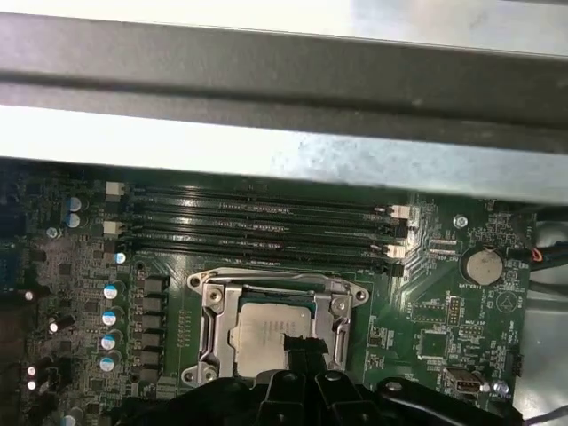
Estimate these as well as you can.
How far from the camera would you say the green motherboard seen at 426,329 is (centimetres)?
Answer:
The green motherboard seen at 426,329 sits about 20.5 centimetres away.
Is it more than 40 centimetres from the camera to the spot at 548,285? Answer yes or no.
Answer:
No.
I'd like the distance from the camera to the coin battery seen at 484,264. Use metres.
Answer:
Approximately 0.196 metres.
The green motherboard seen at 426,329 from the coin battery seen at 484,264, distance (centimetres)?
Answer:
It's about 4.9 centimetres.
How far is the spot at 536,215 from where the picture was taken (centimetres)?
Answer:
Depth: 19.9 centimetres.
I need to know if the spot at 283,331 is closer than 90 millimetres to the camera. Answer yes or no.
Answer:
No.
